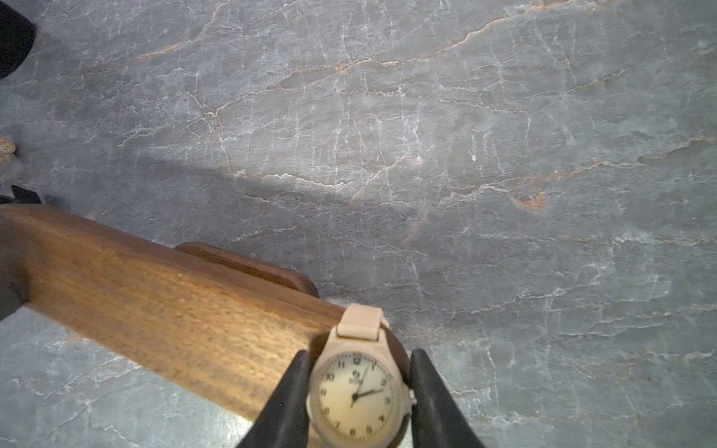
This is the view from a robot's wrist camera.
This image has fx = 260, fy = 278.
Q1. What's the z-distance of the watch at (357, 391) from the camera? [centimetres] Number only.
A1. 7.6

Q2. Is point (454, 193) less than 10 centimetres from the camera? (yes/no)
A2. no

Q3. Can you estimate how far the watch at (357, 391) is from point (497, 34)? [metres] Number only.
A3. 0.246

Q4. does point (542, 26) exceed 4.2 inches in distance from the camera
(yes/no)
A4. yes

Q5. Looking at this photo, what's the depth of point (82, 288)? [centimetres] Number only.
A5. 12.5

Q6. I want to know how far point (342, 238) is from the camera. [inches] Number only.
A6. 7.5

